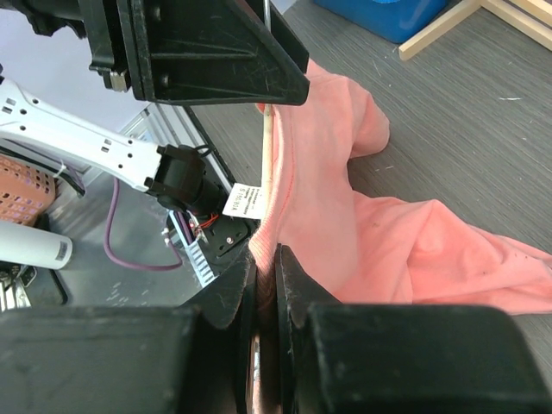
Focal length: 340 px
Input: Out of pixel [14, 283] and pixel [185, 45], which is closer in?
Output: pixel [185, 45]
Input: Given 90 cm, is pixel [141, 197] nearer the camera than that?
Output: yes
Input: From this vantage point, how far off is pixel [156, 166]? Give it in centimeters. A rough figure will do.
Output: ~45 cm
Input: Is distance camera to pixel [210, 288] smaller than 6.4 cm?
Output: no
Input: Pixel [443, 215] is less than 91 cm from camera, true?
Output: yes
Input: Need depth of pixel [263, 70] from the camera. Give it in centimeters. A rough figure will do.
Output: ~16 cm
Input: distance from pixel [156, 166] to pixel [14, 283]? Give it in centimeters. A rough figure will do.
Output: ~55 cm
